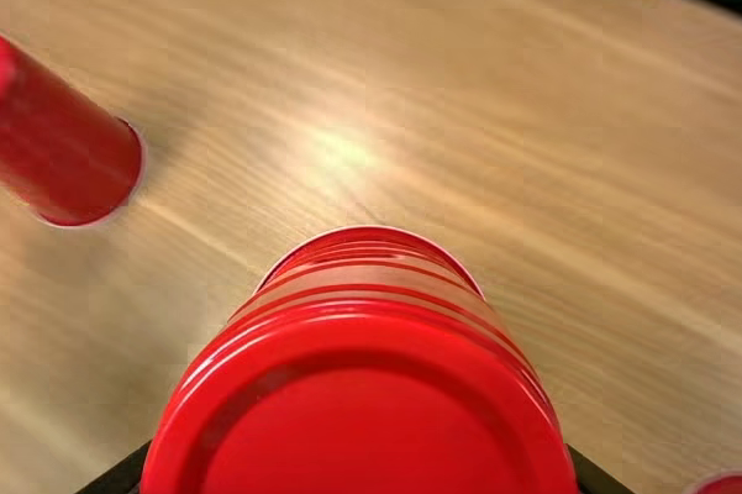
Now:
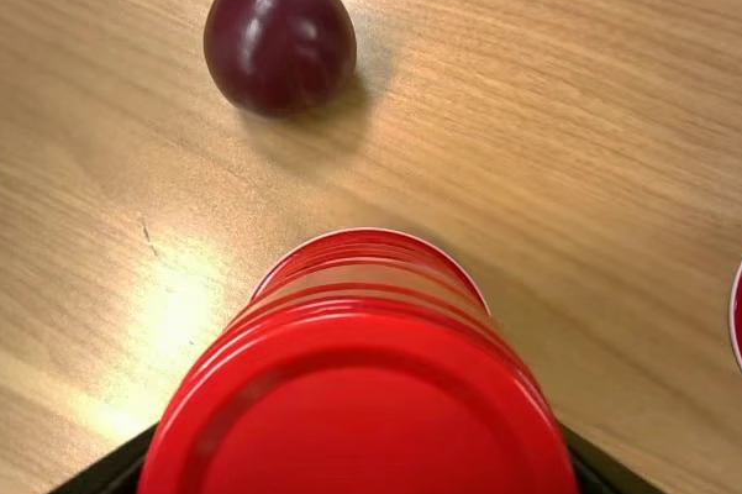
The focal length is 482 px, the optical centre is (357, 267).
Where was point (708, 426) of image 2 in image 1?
out of view
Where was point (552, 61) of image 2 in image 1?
[558, 365]
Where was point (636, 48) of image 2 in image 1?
[611, 363]
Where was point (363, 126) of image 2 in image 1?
hidden
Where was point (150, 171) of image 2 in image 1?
hidden
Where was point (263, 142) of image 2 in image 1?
hidden
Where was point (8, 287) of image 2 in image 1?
hidden
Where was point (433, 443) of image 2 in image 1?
moved
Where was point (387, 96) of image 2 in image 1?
hidden
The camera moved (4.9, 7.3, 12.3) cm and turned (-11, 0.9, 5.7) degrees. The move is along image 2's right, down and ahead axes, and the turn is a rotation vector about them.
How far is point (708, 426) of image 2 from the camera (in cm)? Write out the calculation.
Same point in image 1: out of view, so can't triangulate
Depth: about 18.0 cm
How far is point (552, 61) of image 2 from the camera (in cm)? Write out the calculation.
Same point in image 1: (558, 365)
Lens distortion: small
Corrected for the turn = (558, 365) rotated by (11, -0.9, -5.7) degrees = (550, 251)
Parallax in y = 251 - 61 = 190 px
Pixels from centre = 251 - 267 = -16 px
Depth = (focal length * move down - pixels from centre * move ahead) / parallax = (482 * 7.3 - (-16) * 12.3) / 190 = (3518.6 - (-196.8)) / 190 = 3715.4 / 190 = 19.6 cm
